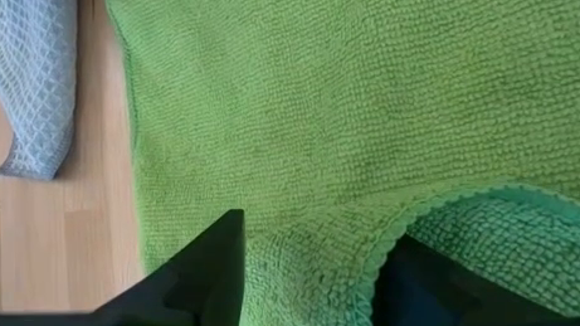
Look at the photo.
| farther target (the spot at pixel (181, 259), the spot at pixel (181, 325)) | the spot at pixel (181, 259) |
| farther target (the spot at pixel (29, 268), the spot at pixel (253, 66)) | the spot at pixel (29, 268) |
| farther target (the spot at pixel (354, 242), the spot at pixel (39, 88)) | the spot at pixel (39, 88) |
